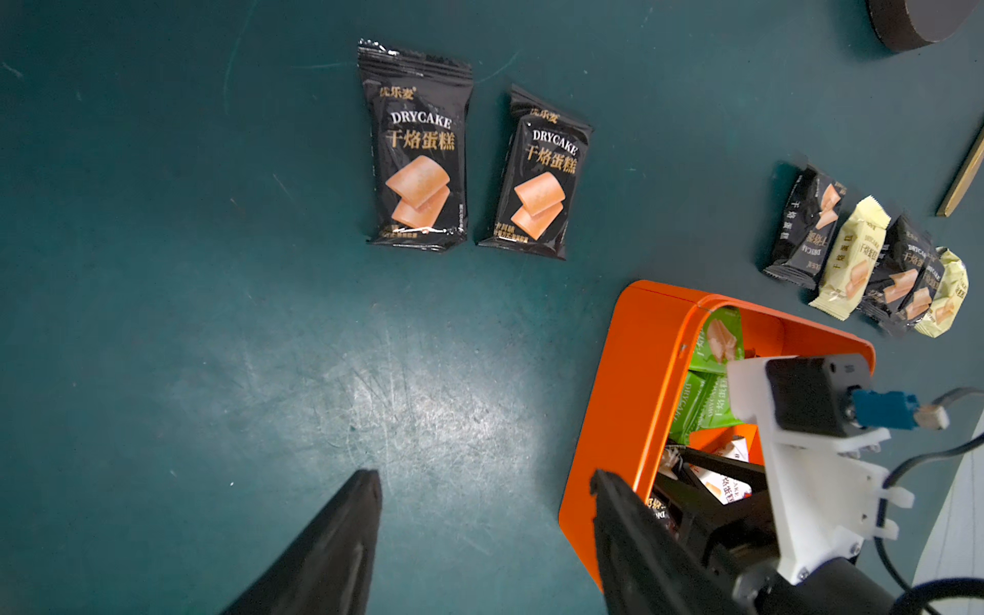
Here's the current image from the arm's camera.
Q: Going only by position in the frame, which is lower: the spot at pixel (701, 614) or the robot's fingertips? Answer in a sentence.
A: The spot at pixel (701, 614) is lower in the frame.
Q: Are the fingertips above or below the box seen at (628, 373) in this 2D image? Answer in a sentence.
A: In the 2D image, the fingertips are below the box seen at (628, 373).
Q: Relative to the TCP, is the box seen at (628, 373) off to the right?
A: yep
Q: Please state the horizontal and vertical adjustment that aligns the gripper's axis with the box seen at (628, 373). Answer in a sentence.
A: It's 8.4 centimetres to the right and 4.2 centimetres down.
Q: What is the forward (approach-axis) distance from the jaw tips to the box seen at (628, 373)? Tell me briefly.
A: The box seen at (628, 373): 10.2 centimetres.
